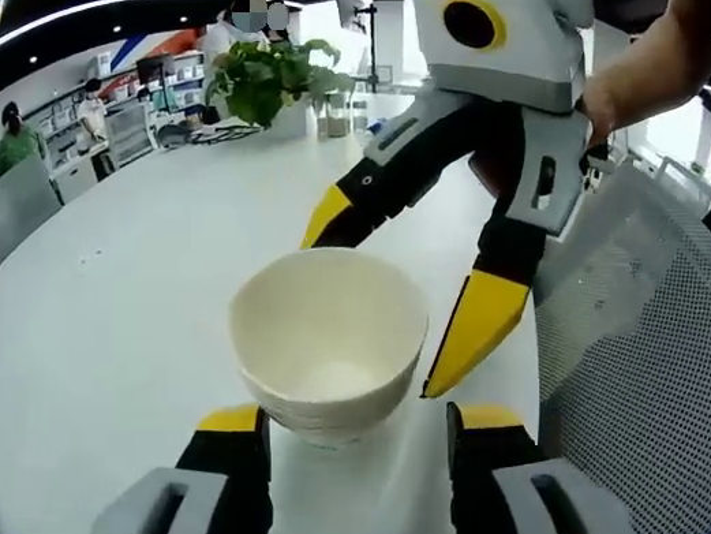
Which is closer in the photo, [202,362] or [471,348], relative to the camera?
[471,348]

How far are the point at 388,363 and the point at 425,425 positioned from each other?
4.45 inches

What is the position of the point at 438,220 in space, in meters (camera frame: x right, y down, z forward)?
(0.111, -0.062, 0.372)

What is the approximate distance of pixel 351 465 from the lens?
0.495ft

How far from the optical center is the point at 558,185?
8.6 cm

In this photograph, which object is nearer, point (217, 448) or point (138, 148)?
point (217, 448)

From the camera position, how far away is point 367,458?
155 mm

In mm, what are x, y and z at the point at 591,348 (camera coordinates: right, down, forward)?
(220, 76, 194)

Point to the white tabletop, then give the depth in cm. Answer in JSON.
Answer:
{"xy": [119, 312], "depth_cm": 24.5}

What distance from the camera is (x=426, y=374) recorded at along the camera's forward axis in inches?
7.95

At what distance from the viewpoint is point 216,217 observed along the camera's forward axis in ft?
1.286

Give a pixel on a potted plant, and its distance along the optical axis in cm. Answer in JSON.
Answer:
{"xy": [270, 78], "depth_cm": 54.7}

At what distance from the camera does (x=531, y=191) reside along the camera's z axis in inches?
3.64

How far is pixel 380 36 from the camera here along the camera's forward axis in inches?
165.72

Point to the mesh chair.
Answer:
(657, 353)

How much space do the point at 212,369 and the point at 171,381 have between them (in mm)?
40

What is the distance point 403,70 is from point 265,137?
4.984 metres

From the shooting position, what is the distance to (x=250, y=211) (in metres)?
0.404

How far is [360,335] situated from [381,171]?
8.0cm

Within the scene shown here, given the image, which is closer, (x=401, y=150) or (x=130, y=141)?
(x=401, y=150)
